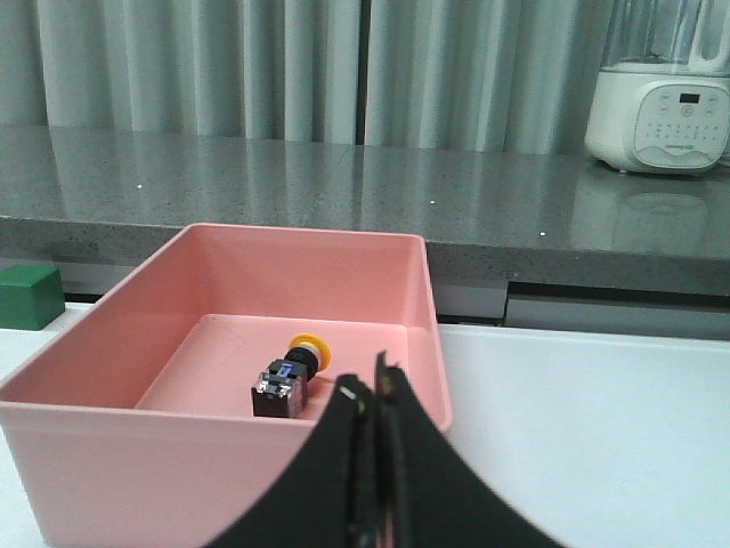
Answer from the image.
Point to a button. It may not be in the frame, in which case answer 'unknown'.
(291, 378)

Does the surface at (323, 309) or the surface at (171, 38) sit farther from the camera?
the surface at (171, 38)

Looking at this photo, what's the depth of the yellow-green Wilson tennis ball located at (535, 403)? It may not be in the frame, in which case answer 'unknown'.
unknown

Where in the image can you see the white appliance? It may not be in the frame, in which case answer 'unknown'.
(664, 112)

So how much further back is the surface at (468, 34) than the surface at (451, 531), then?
1050 mm

